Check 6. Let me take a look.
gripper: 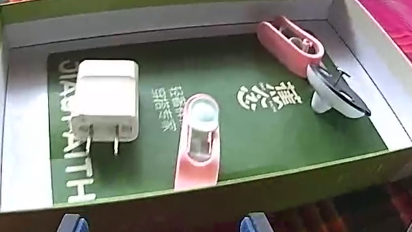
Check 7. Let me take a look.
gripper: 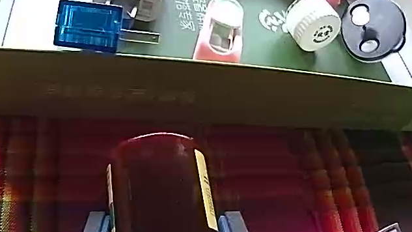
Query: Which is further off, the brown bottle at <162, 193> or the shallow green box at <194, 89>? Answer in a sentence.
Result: The shallow green box is more distant.
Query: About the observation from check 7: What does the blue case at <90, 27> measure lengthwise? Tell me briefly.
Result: close to 1 in
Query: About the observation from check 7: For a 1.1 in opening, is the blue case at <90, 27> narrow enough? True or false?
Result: true
